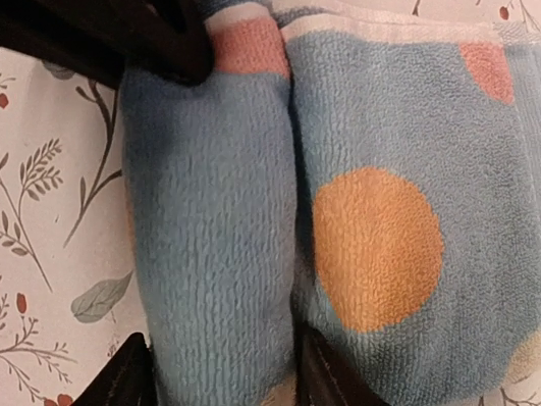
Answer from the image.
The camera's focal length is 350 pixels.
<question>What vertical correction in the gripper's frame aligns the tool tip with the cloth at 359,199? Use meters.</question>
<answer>0.042 up</answer>
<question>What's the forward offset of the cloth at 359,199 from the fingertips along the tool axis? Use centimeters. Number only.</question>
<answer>1.4</answer>
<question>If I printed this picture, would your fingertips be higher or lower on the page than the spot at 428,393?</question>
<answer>higher</answer>
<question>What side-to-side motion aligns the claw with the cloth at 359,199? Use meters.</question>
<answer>0.036 right</answer>
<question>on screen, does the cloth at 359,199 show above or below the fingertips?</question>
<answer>above</answer>
